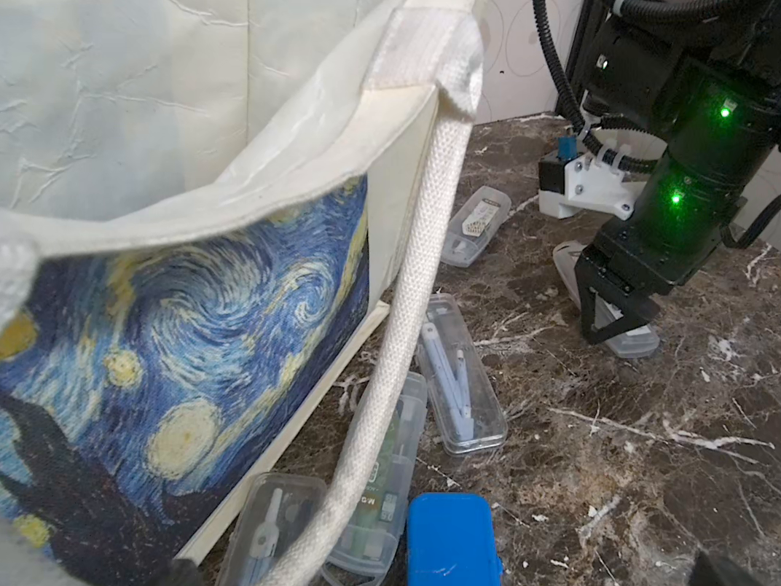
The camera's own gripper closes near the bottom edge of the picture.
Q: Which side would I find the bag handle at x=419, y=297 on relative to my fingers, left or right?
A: left
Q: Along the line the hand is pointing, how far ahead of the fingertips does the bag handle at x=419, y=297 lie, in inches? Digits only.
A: 4.9
